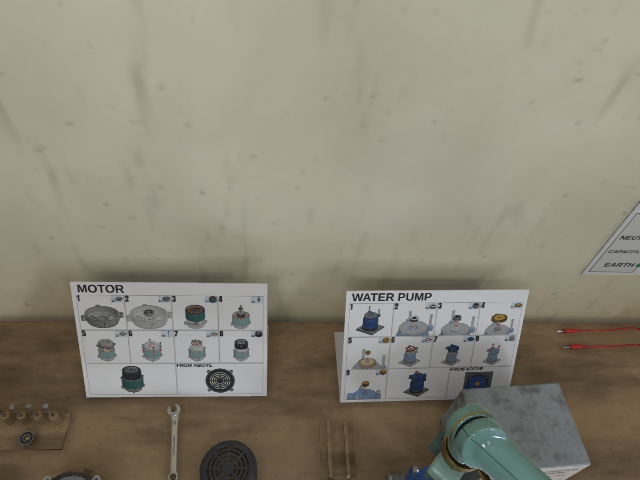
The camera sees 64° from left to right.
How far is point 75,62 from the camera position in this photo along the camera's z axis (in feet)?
2.510

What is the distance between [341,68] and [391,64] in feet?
0.252

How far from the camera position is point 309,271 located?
3.961 ft

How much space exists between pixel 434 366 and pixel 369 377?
0.517 feet

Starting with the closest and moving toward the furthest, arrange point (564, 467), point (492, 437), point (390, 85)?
point (492, 437) < point (390, 85) < point (564, 467)

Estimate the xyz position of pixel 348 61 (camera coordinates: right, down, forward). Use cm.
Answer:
(4.3, -27.1, 78.0)

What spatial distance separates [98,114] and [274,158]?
0.299m

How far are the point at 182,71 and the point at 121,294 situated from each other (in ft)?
1.797

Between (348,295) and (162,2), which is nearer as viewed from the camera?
(162,2)

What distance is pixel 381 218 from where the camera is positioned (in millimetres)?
1068

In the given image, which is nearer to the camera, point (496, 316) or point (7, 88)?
point (7, 88)

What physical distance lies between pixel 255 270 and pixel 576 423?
866 millimetres

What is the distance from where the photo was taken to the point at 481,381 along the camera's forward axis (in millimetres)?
1253

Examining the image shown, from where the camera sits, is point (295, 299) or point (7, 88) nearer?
point (7, 88)

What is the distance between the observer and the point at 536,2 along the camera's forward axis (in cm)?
71.9

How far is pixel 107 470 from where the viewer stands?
1114 millimetres

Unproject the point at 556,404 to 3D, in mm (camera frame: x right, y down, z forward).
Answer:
(498, 346, 1081)

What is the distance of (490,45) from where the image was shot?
768mm

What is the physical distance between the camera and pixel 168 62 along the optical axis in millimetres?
771

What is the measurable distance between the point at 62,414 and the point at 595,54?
50.37 inches

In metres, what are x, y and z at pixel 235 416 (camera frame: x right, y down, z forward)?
(-0.199, 0.415, 1.207)

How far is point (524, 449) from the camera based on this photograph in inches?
40.06

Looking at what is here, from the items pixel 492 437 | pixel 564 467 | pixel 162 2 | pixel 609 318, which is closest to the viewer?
pixel 162 2
